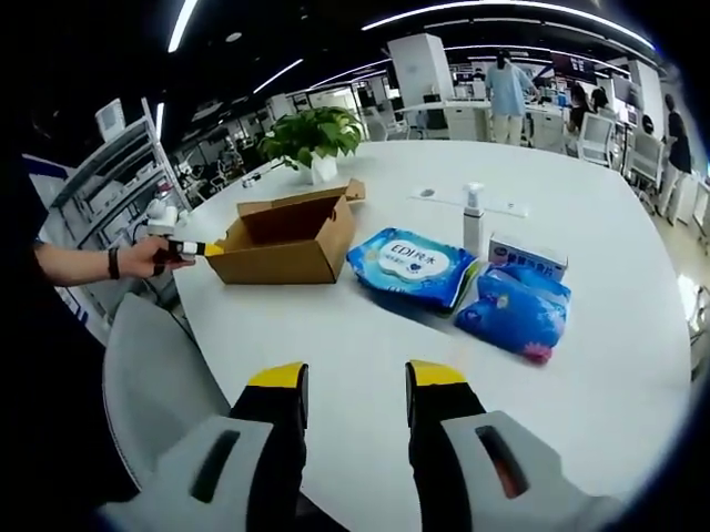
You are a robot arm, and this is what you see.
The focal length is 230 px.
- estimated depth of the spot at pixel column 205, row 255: 41.4cm
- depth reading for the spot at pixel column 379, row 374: 25.0cm
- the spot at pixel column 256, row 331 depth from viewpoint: 35.1cm
